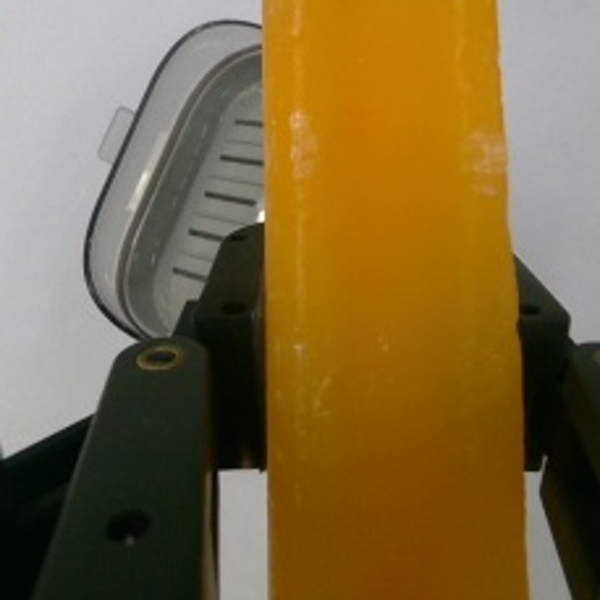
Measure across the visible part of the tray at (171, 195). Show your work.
Actual size ≈ 12.2 cm
Edges: (128, 331), (251, 24)
Apparent size = √((251 − 128)² + (331 − 24)²) = 331 px
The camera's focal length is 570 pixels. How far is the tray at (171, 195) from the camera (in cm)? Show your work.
Depth = focal length × actual size ÷ apparent size = 570 × 12.2 ÷ 331 = 21.0 cm
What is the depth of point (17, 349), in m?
0.253
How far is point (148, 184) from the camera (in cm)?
21.6
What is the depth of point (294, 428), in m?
0.073
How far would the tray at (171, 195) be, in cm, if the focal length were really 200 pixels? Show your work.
Depth = focal length × actual size ÷ apparent size = 200 × 12.2 ÷ 331 = 7.4 cm
